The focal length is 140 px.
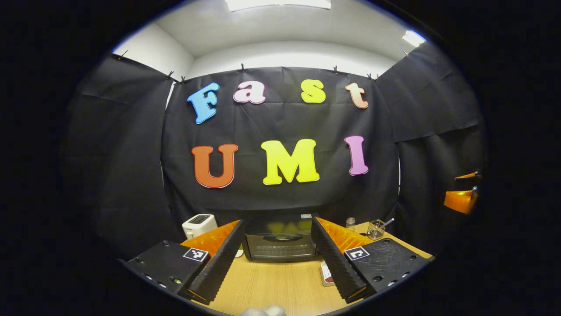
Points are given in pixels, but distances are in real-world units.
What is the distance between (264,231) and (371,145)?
3.031ft

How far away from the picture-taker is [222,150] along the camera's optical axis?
82.2cm

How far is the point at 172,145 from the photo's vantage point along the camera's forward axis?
0.743 meters

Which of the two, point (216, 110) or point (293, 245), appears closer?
point (293, 245)

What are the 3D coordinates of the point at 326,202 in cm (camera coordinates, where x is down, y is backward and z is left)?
(29.4, -80.1, -29.5)

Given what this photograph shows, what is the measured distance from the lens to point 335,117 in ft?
2.833

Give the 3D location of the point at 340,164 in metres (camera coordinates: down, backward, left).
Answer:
(0.025, -0.841, -0.396)

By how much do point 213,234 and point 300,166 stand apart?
0.770 meters

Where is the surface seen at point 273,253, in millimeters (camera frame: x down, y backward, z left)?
(409, -438, 20)

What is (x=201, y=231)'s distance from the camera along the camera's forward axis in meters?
0.515

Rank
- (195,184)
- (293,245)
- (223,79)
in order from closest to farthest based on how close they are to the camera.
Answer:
1. (293,245)
2. (195,184)
3. (223,79)

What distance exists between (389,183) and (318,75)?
1.109m

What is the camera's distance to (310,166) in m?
0.851

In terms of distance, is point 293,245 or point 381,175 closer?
point 293,245

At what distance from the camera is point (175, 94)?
775 mm

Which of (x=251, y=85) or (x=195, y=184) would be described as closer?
(x=195, y=184)

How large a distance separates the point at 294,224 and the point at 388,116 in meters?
1.137

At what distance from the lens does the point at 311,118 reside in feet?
2.875

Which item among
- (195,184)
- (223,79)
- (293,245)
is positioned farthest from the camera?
(223,79)

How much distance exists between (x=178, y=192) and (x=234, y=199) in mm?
411

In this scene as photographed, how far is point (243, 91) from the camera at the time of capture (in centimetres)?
87.7

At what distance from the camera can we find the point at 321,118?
0.880 m

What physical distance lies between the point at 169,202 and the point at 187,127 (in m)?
0.613
